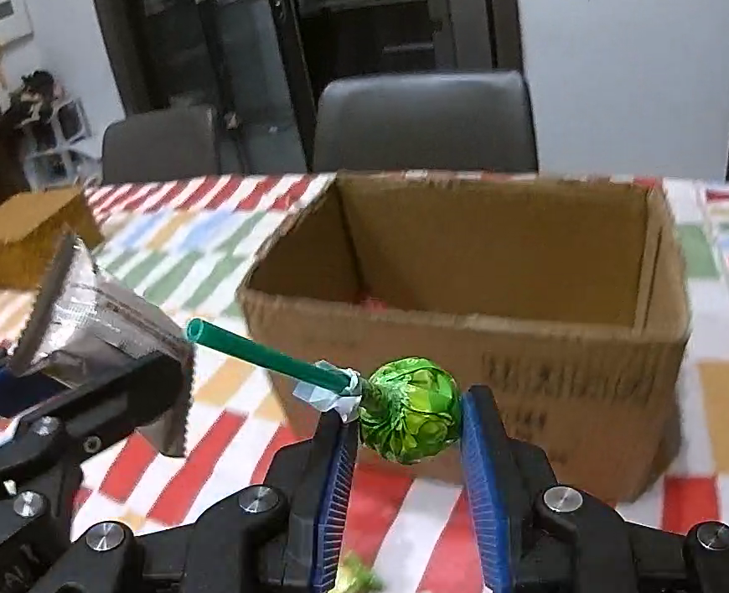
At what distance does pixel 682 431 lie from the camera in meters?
0.302

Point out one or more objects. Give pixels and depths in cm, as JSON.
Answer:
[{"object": "green foil lollipop", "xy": [407, 409], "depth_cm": 11.4}, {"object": "box", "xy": [484, 288], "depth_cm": 38.0}]

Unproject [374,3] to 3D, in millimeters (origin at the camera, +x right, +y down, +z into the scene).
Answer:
(33, -1927, 3034)

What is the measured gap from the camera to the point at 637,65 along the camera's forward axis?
1098 mm

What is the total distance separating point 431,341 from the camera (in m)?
0.234

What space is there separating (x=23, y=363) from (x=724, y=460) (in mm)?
379

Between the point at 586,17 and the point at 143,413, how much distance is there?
1345mm

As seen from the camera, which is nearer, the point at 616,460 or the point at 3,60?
the point at 616,460

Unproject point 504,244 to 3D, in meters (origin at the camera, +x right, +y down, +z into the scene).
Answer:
(0.097, -0.036, 0.351)

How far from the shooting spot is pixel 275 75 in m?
1.672

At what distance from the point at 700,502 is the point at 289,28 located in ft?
5.405

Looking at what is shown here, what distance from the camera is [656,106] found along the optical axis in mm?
1145

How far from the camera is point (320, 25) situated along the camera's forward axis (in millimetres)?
3237

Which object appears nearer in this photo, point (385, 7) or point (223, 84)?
point (223, 84)

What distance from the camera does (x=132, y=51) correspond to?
1754mm

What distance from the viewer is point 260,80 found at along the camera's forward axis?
1.709 metres

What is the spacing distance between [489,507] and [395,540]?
245mm

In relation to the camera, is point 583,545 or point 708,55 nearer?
point 583,545
